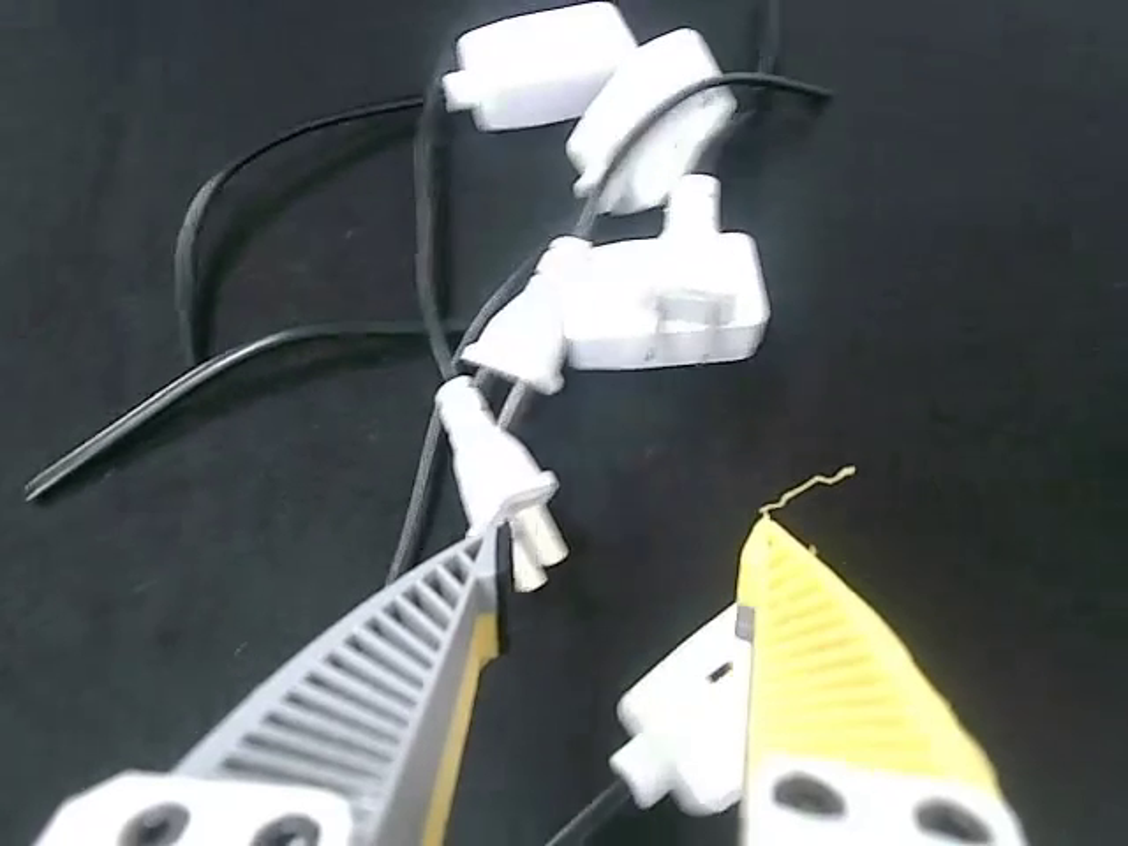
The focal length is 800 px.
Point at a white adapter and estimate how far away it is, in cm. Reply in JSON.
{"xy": [534, 69], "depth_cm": 23.5}
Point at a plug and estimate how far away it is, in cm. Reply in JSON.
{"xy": [682, 714], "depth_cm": 16.0}
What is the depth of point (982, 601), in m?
0.193
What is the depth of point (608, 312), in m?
0.194
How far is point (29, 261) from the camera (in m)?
0.216
